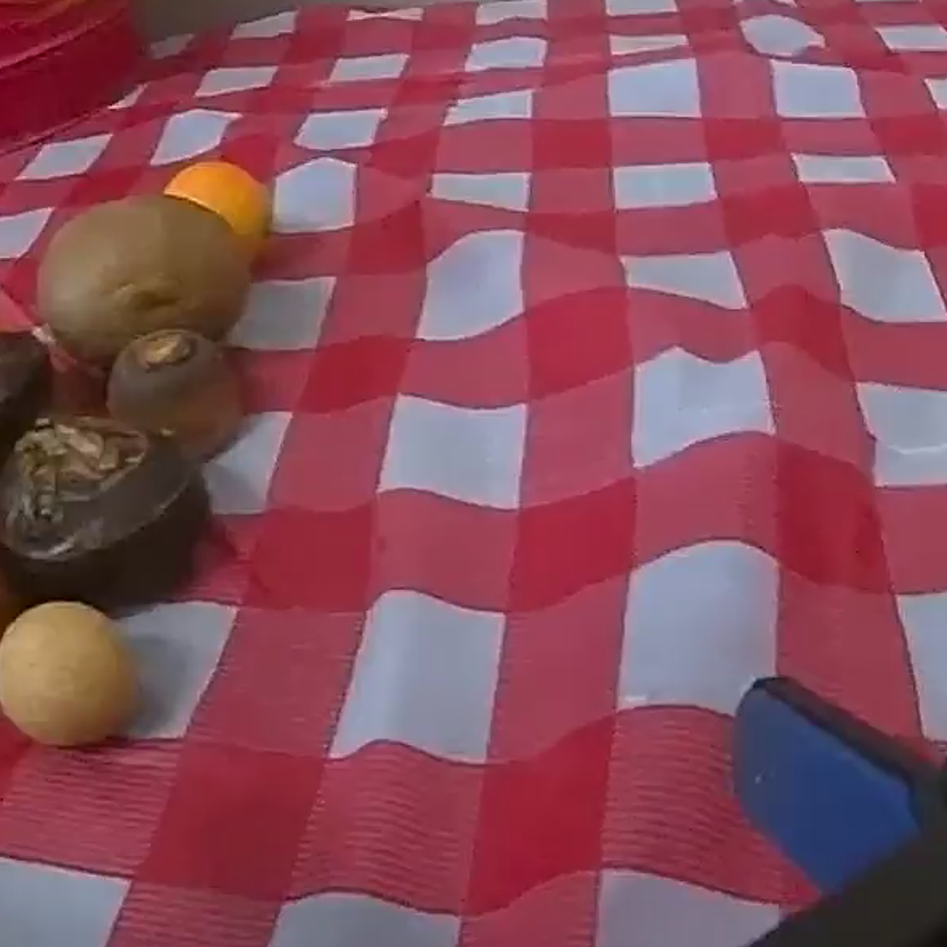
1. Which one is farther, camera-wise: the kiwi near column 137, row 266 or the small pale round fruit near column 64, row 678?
kiwi
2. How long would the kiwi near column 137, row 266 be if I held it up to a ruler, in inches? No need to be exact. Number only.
2
